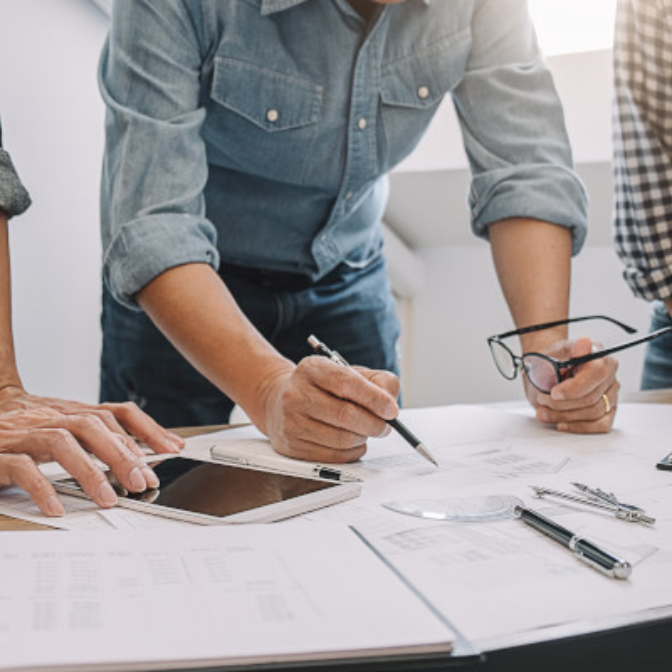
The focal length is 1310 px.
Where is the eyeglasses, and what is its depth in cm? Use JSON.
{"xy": [558, 368], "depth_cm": 110.9}
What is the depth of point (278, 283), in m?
1.356
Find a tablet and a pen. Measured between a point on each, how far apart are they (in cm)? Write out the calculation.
Tablet: pixel (224, 493), depth: about 85.5 cm
Pen: pixel (284, 466), depth: about 93.6 cm
Difference across the image: about 4.2 cm
Depth difference = 93.6 - 85.5 = 8.1 cm
Straight-line distance = sqrt(difference across the image^2 + depth difference^2) = sqrt(4.2^2 + 8.1^2) = 9.1 cm
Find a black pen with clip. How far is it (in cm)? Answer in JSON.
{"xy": [388, 422], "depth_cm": 97.2}
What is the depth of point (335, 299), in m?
1.384
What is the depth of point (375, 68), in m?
1.238
